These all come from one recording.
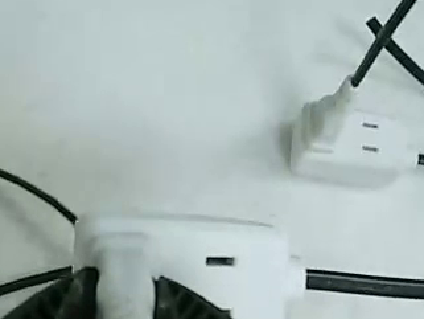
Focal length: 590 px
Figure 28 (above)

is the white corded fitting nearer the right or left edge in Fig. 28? right
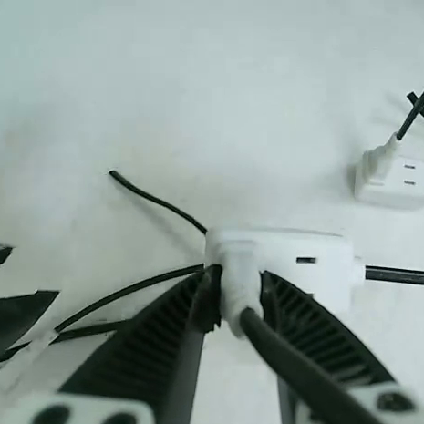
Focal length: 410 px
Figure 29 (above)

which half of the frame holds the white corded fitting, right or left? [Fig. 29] right
